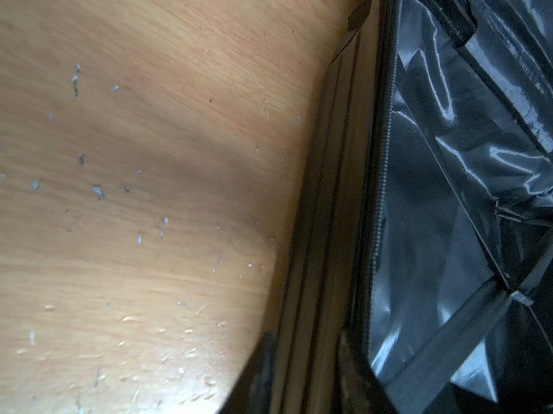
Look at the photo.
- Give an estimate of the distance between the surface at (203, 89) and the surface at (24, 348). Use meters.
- In the real scene, the surface at (203, 89) and the surface at (24, 348) are separated by 0.172 meters, point to point.
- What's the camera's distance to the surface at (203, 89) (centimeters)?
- The surface at (203, 89) is at a depth of 17.7 centimeters.
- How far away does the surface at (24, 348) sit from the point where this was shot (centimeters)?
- Relative to the camera, the surface at (24, 348) sits at a depth of 12.8 centimeters.
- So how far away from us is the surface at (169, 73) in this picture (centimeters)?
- Measured from the camera, the surface at (169, 73) is 16.8 centimeters away.
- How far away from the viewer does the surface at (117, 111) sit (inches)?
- Looking through the camera, the surface at (117, 111) is about 6.0 inches away.
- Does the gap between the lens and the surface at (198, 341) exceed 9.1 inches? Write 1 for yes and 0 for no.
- 0
